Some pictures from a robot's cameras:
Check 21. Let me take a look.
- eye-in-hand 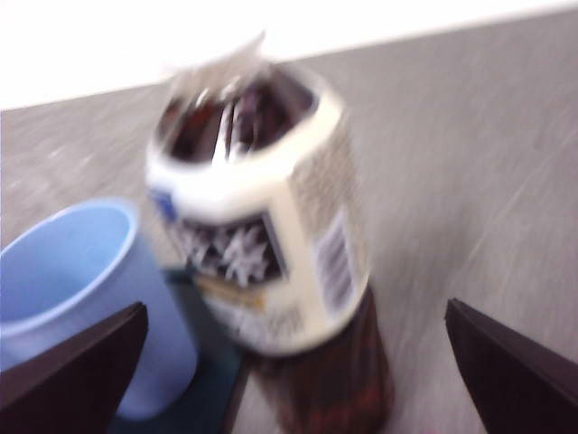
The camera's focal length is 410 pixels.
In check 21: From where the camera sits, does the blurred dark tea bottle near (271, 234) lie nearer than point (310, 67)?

Yes.

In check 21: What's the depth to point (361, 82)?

About 511 millimetres.

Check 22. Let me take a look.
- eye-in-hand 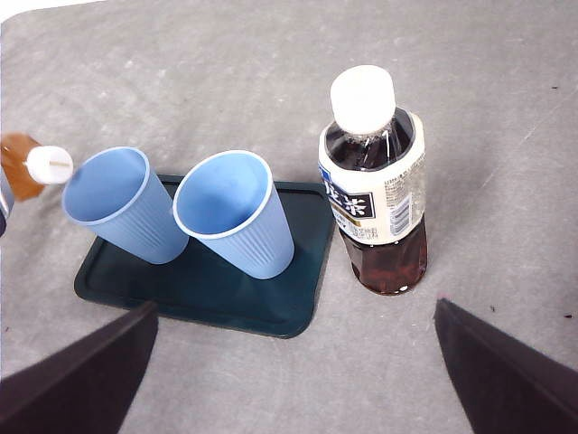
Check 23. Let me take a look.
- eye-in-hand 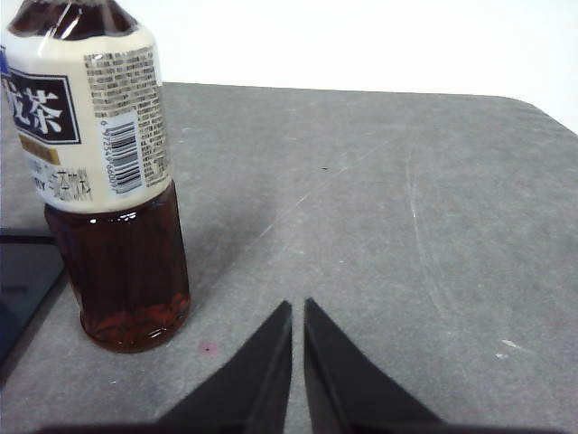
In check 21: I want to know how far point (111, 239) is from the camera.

Looks like 238 millimetres.

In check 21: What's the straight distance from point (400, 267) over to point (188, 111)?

Roughly 210 millimetres.

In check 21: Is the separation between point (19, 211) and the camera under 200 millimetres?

No.

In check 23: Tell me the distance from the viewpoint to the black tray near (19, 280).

It's 278 millimetres away.

